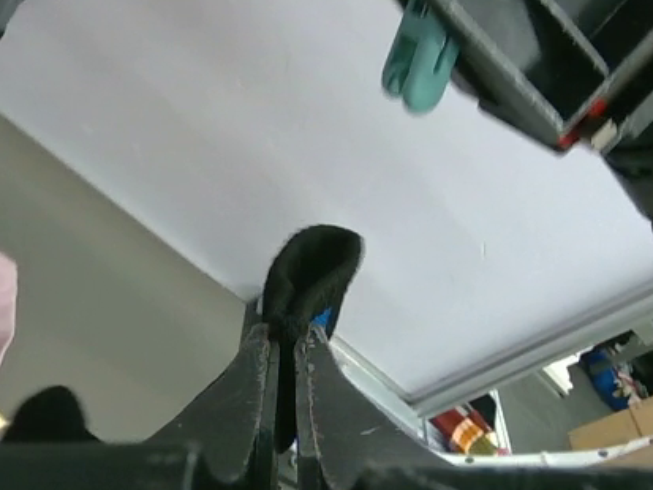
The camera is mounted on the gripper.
Prompt: Could you estimate how far point (549,313) is from the camera?
Response: 78.6 cm

Prompt: Is the distance from the camera to point (277,296) greater than the distance to point (152,162)? (yes/no)
Response: no

Prompt: Can you measure point (549,313) to point (223,29)?
Response: 51.8 cm

Prompt: What's the z-distance of point (117,214) from the camera?
Response: 61.1 cm

Prompt: Estimate the distance between the camera and point (497,51).
Response: 19.4 cm

Prompt: Could you estimate how far point (460,258) is from the camera?
Response: 73.0 cm

Prompt: So how far away from us is point (223,29) in this picture?
Response: 55.9 cm

